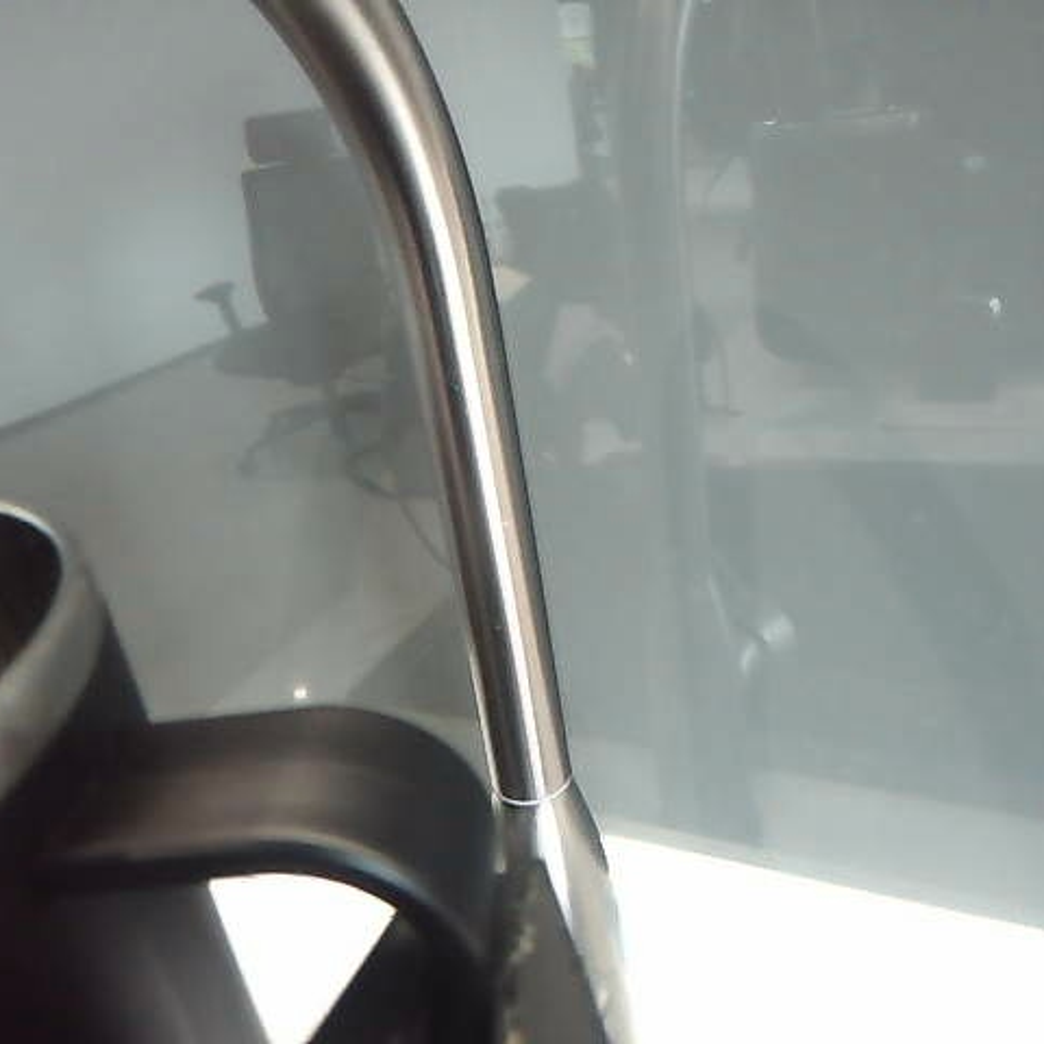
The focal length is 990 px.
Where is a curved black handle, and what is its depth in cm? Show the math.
Location: (346, 794)
Edges: (112, 757), (491, 906)
Size in the image = √((491 − 112)² + (906 − 757)²) = 407 px
Real size ≈ 3.6 cm
Depth = focal length × real size ÷ size in the image = 990 × 3.6 ÷ 407 = 8.8 cm
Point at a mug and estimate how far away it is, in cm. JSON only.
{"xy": [57, 827], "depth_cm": 8.0}
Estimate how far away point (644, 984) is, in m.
0.381
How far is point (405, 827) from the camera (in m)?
0.080
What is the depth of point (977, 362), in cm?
26.4
